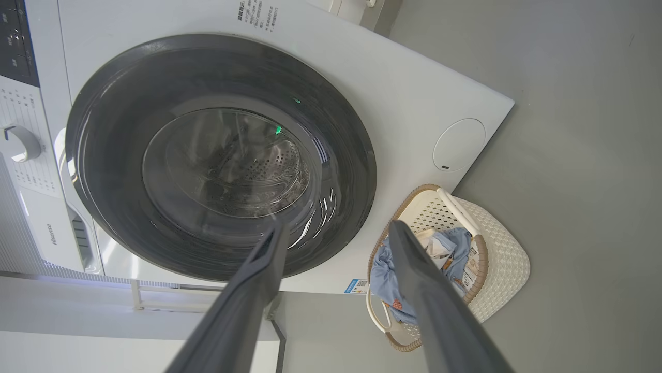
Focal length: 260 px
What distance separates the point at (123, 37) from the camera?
298 millimeters
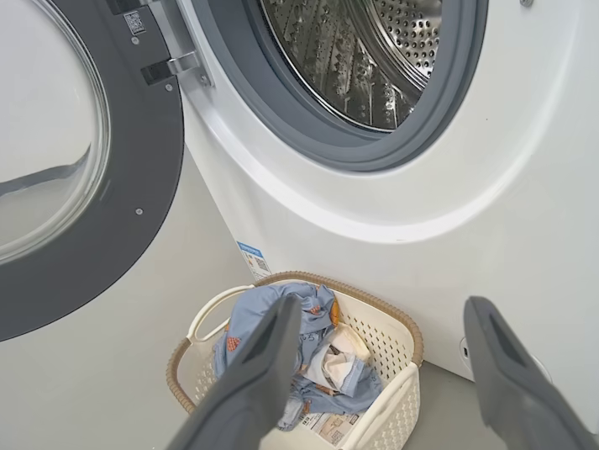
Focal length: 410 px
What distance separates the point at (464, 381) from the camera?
500 millimeters
